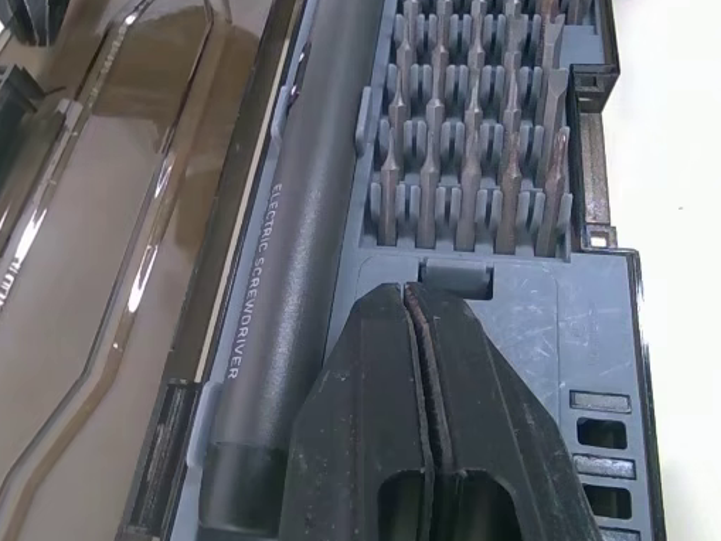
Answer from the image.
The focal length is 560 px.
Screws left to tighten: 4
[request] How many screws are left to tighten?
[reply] 4 screws
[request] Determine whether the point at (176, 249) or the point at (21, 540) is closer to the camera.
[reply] the point at (21, 540)
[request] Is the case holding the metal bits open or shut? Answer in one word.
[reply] Open
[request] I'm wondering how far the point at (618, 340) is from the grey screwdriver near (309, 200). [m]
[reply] ~0.062 meters
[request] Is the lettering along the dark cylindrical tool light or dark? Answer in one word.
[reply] Light
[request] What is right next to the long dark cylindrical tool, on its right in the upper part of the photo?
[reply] Rows of metal bits
